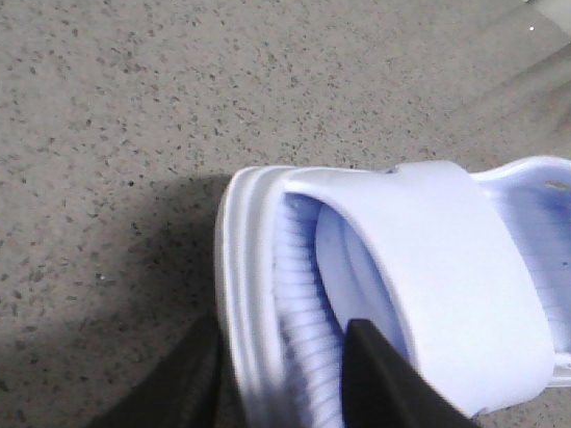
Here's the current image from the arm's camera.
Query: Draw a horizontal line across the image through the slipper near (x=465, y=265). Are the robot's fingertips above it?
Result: Nope.
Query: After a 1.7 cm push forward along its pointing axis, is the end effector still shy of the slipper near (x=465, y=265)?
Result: yep
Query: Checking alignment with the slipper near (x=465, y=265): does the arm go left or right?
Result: The slipper near (x=465, y=265)? right.
